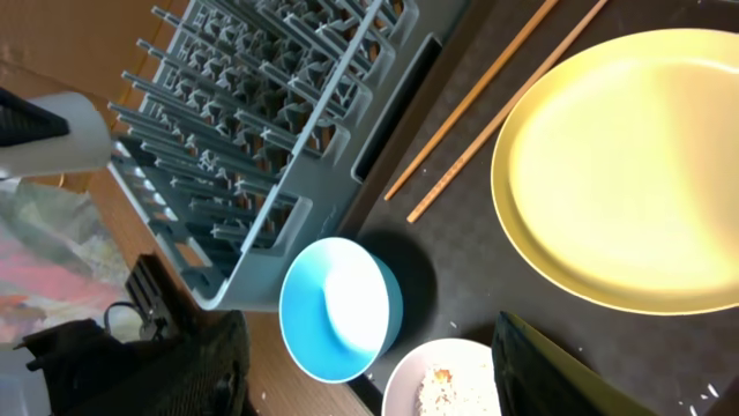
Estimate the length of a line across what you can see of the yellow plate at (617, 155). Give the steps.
Actual size ≈ 18.5 cm
Edge pixels: (615, 39), (615, 307)
Apparent size = 307 - 39 = 268 px
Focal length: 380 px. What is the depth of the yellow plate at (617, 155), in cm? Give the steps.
Depth = focal length × actual size / apparent size = 380 × 18.5 / 268 = 26.2 cm
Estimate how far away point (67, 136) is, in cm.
33.5
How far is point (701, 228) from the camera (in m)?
0.230
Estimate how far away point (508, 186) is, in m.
0.295
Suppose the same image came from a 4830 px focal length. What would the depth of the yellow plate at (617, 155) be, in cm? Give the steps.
Depth = focal length × actual size / apparent size = 4830 × 18.5 / 268 = 333.4 cm
